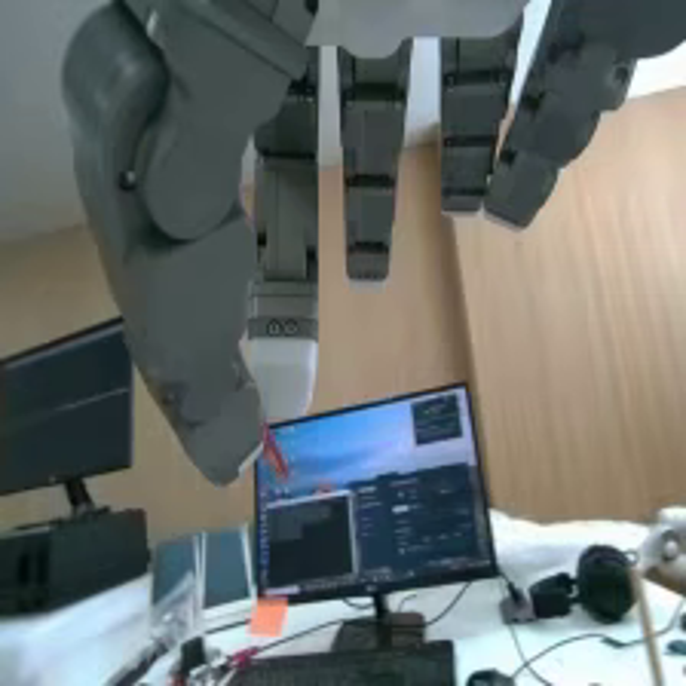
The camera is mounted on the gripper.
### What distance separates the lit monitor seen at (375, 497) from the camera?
about 0.971 m

